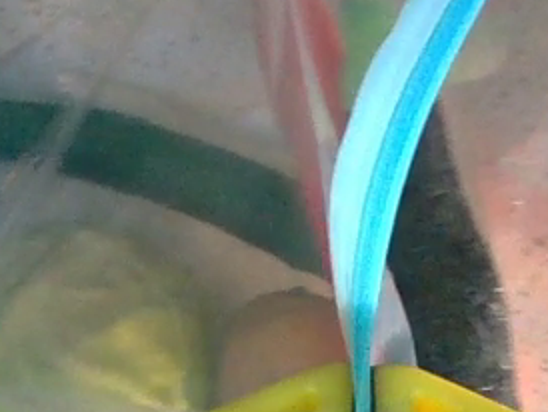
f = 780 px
Q1. Estimate the distance between the camera and the spot at pixel 125,3. (in mm)
A1. About 315 mm from the camera.

Q2. Please give distance of the spot at pixel 31,213 from the spot at pixel 135,197. (in mm)
A2. 43 mm

Q3. Camera distance of the spot at pixel 31,213 in mm?
A3. 324 mm from the camera.

Q4. Camera-to-spot at pixel 173,173 range in mm?
A4. It's roughly 314 mm from the lens.

